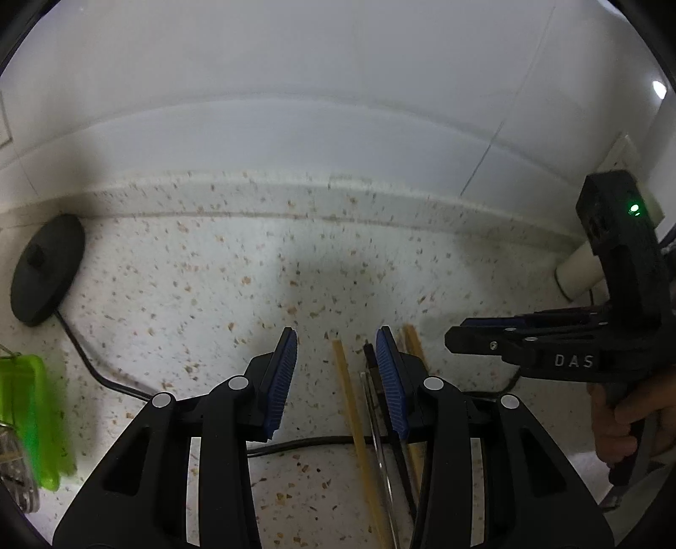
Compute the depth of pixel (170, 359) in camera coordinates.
0.173 meters
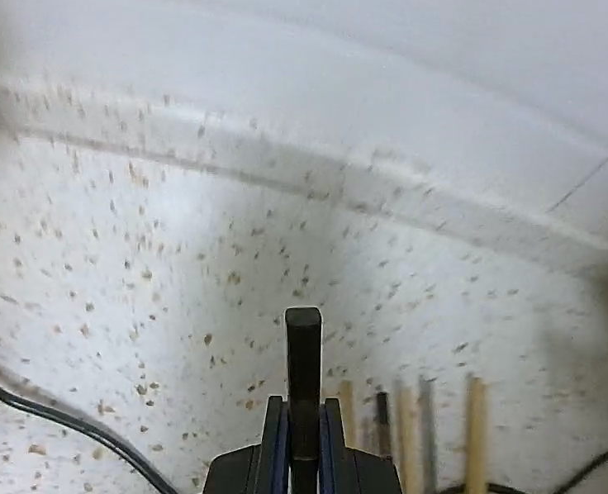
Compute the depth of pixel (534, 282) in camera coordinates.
0.394 meters
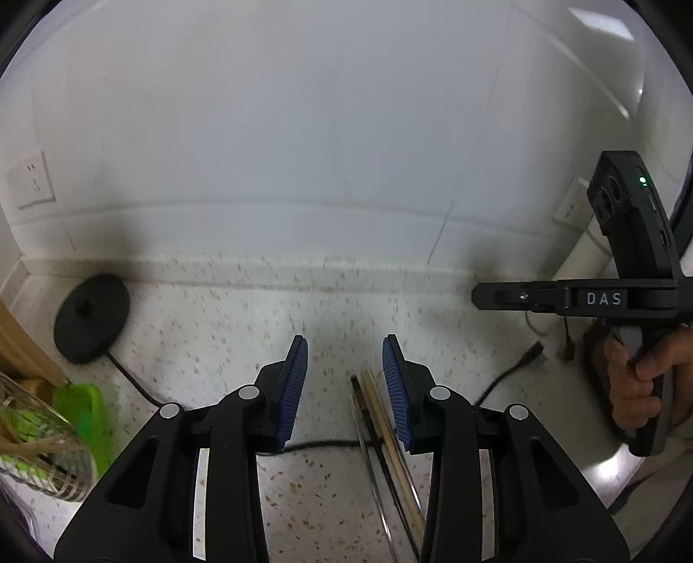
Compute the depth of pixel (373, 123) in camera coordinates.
0.234 meters
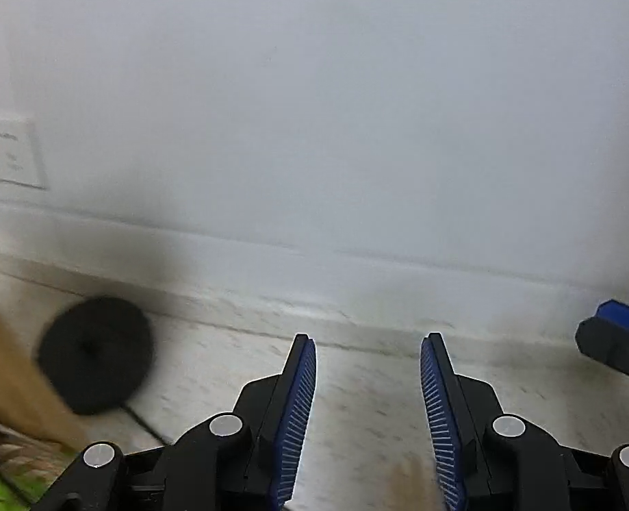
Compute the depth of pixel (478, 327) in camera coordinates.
0.449 meters
